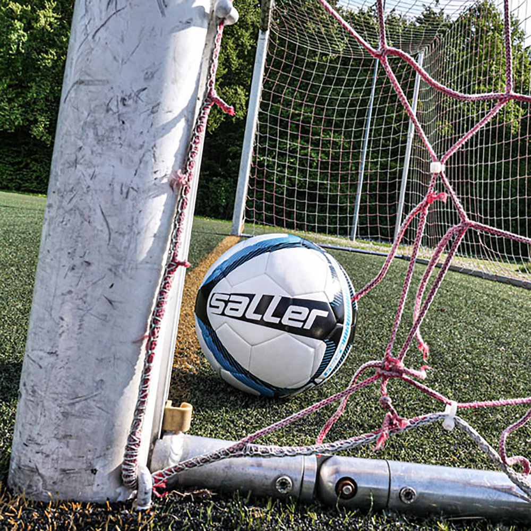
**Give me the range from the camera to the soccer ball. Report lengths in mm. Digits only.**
1035

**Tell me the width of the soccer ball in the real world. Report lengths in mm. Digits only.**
214

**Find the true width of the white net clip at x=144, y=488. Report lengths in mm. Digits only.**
14

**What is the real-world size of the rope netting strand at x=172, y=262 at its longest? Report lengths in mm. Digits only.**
470

